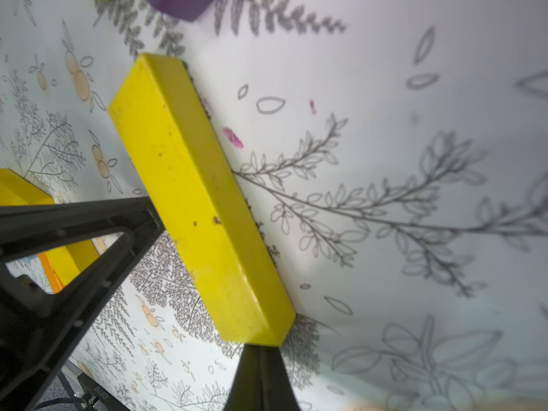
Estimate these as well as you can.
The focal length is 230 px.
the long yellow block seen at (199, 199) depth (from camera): 2.6 inches
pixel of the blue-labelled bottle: blue-labelled bottle not found
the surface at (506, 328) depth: 2.1 inches
